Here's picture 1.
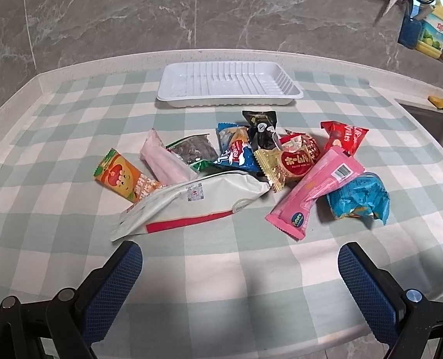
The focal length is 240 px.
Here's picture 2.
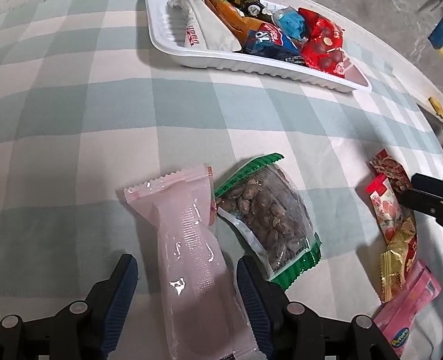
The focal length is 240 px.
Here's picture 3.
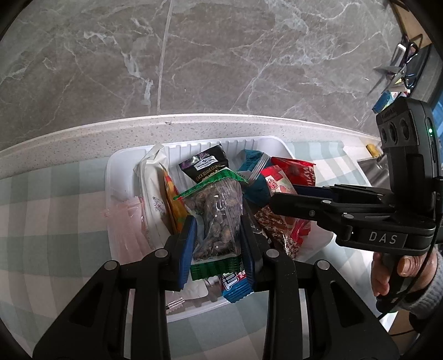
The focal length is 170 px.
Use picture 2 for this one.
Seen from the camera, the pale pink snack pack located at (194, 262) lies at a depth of 117 millimeters.
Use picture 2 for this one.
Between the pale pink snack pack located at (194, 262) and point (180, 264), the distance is 7 millimeters.
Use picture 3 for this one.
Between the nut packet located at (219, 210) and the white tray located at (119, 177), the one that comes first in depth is the nut packet.
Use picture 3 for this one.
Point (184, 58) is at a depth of 152 millimeters.
